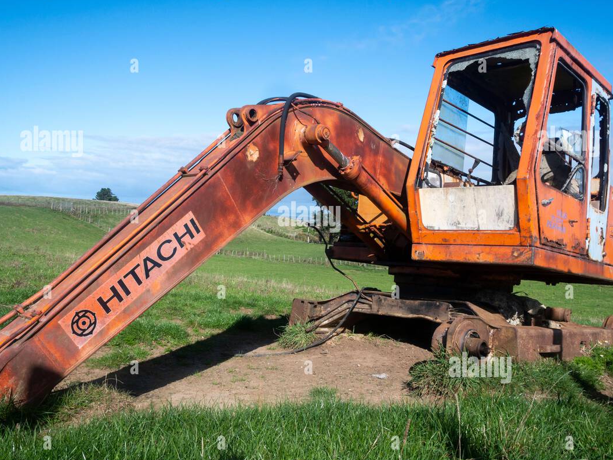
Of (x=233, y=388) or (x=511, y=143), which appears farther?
(x=511, y=143)

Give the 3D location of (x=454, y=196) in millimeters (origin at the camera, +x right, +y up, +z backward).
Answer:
(1668, 370, -5766)

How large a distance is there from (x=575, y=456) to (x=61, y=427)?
3406 millimetres

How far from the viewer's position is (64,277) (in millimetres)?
4055

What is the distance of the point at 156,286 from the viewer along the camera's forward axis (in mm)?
4093

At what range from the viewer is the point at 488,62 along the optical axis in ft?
21.1

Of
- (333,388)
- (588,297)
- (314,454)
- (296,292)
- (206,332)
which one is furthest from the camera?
(588,297)

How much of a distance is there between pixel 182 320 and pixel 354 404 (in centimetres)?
443

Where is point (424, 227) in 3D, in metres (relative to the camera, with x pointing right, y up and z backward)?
(1.38, 0.03, -5.99)

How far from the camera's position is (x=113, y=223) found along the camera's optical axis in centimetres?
5042

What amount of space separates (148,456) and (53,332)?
1.30m

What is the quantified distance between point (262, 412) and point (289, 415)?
20 centimetres

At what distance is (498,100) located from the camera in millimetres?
7420

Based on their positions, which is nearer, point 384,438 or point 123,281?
point 384,438

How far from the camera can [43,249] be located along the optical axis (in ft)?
65.4

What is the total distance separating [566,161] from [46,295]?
5.69 meters

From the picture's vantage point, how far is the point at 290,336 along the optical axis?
6986 mm

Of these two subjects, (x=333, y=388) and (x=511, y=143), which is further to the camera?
(x=511, y=143)

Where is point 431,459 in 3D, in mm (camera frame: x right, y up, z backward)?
(748, -1369, -3024)

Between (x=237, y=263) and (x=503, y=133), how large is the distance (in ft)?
97.8

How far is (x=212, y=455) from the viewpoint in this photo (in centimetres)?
291

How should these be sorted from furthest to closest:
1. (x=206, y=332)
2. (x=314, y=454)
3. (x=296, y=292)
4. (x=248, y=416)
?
(x=296, y=292), (x=206, y=332), (x=248, y=416), (x=314, y=454)

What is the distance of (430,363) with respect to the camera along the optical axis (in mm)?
4921
